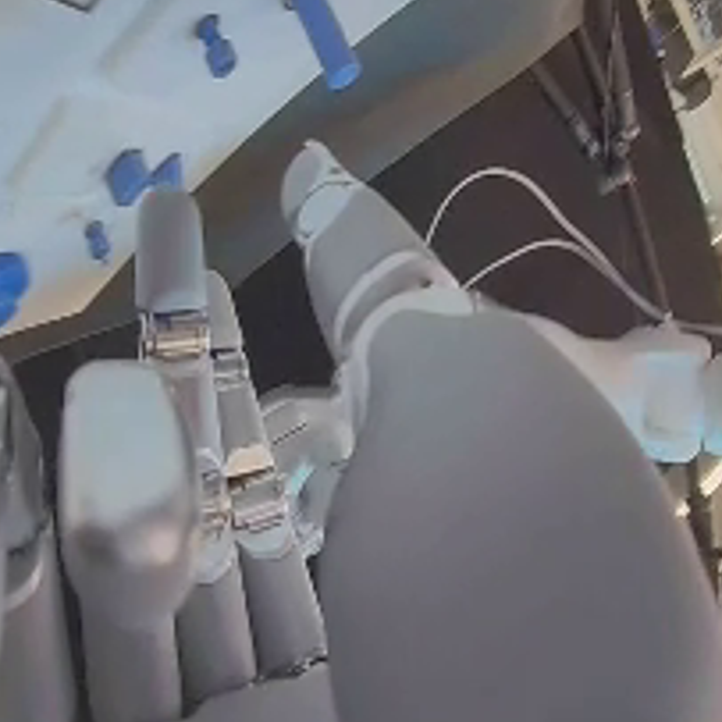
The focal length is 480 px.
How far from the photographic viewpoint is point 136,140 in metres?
0.230

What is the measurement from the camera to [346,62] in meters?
0.199

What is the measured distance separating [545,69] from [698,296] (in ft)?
3.094

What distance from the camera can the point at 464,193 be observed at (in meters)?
0.712

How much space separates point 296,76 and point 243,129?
0.051 m

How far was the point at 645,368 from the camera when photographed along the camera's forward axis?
0.448 meters

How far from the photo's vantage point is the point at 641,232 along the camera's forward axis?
0.657m

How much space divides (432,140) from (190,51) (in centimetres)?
56.6

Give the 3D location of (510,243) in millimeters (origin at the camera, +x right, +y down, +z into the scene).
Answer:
(228, -144, 715)

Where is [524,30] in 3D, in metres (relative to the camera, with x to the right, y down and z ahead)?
(0.183, -0.295, 0.477)

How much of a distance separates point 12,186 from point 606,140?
747 mm

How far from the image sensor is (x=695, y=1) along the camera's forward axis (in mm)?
2381

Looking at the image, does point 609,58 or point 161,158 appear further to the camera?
point 609,58

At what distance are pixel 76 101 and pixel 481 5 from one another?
32.2 cm

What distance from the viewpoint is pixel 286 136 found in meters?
0.384

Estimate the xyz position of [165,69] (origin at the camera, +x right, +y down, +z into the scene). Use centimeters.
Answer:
(-8.8, -10.8, 19.6)

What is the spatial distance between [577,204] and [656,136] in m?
0.793

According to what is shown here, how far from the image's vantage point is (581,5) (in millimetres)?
533

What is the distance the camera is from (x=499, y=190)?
707 mm

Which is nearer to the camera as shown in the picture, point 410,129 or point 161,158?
point 161,158
